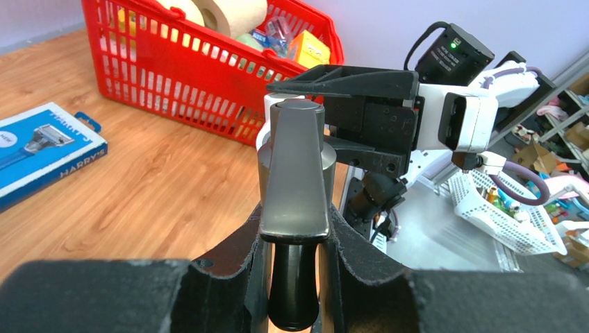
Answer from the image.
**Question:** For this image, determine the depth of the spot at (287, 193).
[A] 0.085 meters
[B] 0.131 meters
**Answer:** [A] 0.085 meters

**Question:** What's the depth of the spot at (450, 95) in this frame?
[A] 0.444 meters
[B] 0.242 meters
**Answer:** [B] 0.242 meters

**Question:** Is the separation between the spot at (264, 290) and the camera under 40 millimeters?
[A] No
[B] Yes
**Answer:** [A] No

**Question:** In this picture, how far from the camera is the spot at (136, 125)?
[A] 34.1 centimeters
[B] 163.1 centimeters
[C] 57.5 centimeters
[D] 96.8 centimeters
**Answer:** [C] 57.5 centimeters

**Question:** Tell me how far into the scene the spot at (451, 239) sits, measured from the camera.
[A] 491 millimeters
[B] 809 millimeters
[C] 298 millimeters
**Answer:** [B] 809 millimeters

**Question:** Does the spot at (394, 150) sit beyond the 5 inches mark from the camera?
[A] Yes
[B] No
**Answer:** [A] Yes

